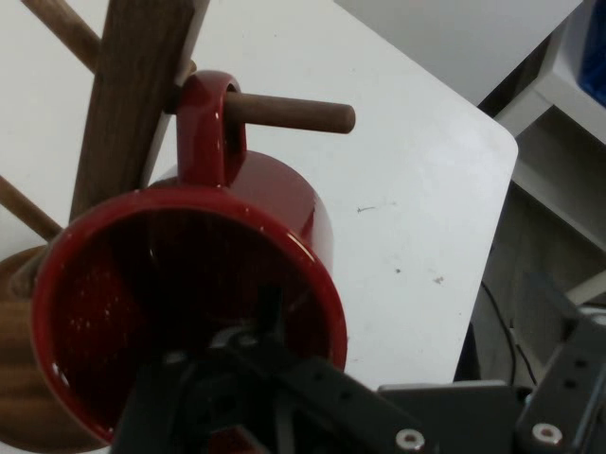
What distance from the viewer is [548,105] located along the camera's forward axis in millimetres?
1205

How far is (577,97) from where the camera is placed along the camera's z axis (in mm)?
1167

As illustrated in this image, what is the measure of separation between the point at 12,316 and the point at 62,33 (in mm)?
222

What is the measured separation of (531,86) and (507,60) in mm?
94

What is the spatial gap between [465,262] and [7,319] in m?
0.448

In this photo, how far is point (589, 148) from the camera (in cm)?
157.8

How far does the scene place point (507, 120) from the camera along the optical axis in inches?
50.10

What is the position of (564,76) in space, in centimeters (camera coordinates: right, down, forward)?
(52.5, -30.3, 116.3)

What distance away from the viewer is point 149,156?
0.218 m

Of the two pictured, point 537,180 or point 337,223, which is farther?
point 537,180

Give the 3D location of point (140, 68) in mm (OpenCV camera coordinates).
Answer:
(-53, -51, 188)

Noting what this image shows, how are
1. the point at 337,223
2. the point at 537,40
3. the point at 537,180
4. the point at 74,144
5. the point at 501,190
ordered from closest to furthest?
the point at 74,144
the point at 337,223
the point at 501,190
the point at 537,40
the point at 537,180

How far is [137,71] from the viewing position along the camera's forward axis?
18.9 cm

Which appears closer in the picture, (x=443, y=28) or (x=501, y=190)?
(x=501, y=190)

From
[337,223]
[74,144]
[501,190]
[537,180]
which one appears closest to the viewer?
[74,144]

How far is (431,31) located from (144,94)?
3.455ft

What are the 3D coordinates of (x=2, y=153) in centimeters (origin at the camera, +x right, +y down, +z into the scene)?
(-23.5, -5.7, 45.2)

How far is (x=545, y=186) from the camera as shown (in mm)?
1400

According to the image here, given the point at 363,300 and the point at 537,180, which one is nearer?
the point at 363,300

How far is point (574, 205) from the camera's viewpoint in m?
1.412

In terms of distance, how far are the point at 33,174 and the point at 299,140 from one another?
10.38 inches

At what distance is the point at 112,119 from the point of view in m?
0.204
